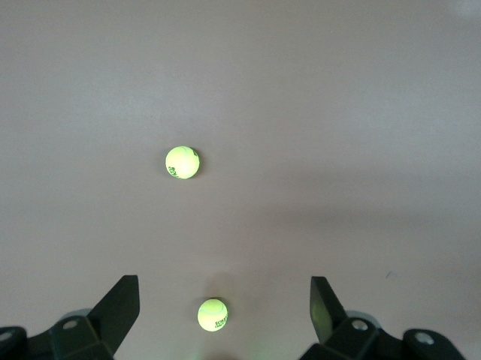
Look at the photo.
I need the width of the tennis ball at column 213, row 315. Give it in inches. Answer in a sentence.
A grasp on the tennis ball at column 213, row 315 requires a jaw opening of about 2.7 inches.

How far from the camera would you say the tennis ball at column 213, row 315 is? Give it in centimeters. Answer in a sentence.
The range from the camera to the tennis ball at column 213, row 315 is 65.0 centimeters.

